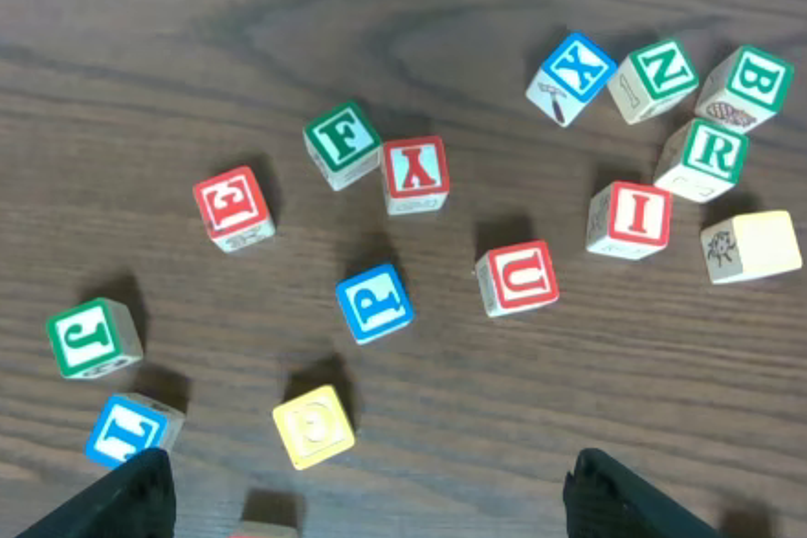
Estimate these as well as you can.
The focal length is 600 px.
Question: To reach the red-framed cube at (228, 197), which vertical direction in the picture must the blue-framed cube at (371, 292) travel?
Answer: Up.

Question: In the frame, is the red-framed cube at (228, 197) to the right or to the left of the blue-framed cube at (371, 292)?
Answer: Left.

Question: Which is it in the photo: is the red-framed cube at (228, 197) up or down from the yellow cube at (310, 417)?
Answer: Up.

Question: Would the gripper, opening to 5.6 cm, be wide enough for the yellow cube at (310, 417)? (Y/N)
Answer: Y.

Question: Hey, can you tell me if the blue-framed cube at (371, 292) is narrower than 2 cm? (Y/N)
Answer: N.

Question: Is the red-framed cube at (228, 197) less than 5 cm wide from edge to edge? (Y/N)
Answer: Y.

